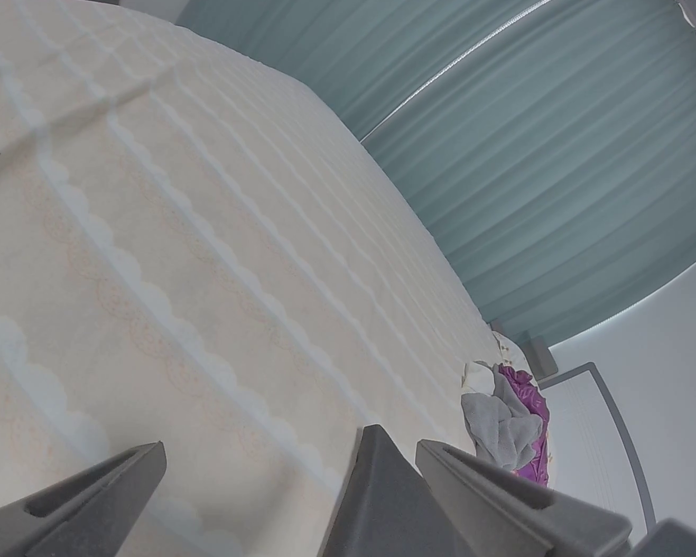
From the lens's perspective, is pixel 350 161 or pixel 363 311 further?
pixel 350 161

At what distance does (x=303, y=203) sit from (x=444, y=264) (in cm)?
87.0

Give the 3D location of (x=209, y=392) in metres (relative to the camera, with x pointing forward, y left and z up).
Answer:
(0.131, 0.076, -0.063)

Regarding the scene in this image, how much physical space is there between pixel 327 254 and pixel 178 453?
0.869 feet

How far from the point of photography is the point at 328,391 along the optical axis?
0.685 ft

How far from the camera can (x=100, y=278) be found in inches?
4.37

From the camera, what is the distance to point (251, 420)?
0.467ft

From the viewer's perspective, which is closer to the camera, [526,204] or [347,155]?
[347,155]

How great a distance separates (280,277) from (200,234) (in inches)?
3.13

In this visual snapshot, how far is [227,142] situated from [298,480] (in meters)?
0.348

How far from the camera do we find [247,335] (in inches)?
6.89

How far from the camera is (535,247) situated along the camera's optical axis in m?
1.429

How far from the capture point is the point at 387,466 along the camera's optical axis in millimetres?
182

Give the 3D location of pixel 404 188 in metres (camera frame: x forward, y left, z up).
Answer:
(1.507, -0.317, 0.494)

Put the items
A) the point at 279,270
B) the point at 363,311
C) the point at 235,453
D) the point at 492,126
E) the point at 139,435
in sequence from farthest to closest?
1. the point at 492,126
2. the point at 363,311
3. the point at 279,270
4. the point at 235,453
5. the point at 139,435

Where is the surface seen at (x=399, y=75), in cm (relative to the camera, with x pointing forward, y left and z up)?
(128.0, -30.2, 105.0)

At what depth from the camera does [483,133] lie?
51.02 inches

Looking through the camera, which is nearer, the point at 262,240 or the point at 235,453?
the point at 235,453

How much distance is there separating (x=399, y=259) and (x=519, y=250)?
4.112 ft

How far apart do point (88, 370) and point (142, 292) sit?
5.6 centimetres

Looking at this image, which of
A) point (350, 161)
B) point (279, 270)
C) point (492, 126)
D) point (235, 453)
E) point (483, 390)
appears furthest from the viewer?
point (492, 126)

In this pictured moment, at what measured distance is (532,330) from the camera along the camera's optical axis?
1.627 metres

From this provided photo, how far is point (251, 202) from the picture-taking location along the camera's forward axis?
266 millimetres
